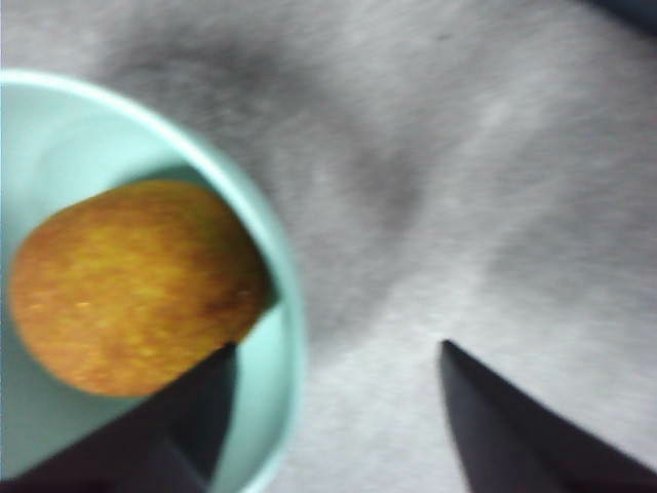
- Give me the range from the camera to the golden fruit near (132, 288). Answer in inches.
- Approximately 4.6 in
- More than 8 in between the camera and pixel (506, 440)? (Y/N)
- N
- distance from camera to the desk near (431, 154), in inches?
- Approximately 5.5 in
